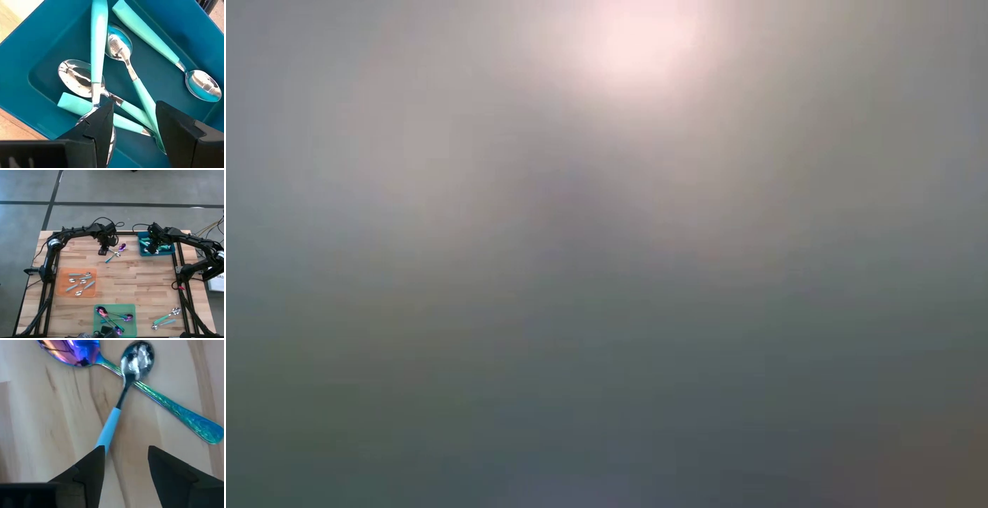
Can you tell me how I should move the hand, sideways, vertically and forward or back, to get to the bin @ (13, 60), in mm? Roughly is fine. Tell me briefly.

You'd move 113 millimeters left, 26 millimeters up and 42 millimeters forward.

